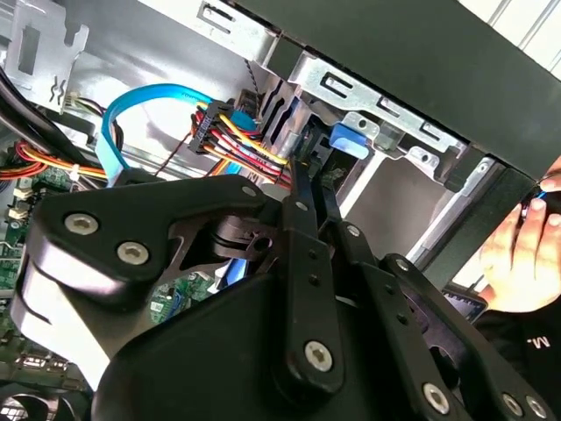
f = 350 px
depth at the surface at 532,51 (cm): 30.5
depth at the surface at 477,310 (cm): 45.1
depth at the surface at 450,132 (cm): 14.3
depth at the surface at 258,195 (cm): 11.4
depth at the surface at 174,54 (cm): 26.5
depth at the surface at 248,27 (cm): 11.3
